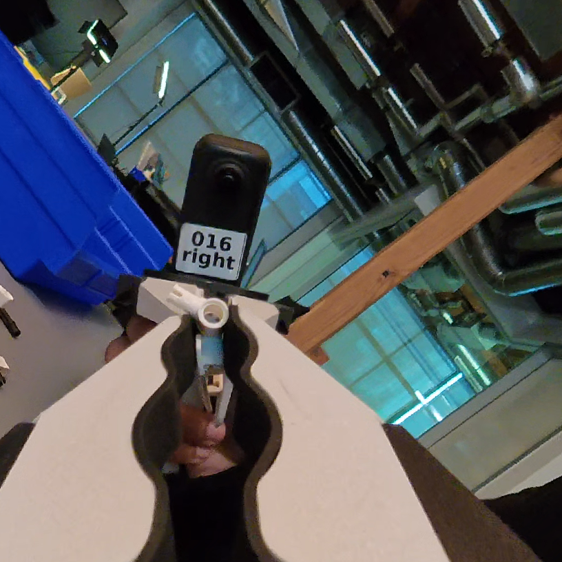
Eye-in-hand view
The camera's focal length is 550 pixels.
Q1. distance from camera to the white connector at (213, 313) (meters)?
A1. 0.133 m

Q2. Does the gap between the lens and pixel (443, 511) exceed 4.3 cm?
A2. yep

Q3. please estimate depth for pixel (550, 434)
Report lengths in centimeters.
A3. 327.5 cm

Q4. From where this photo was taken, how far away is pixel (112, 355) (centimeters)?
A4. 33.9 cm

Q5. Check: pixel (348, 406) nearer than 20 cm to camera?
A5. yep

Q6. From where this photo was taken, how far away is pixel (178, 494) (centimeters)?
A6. 31.1 cm

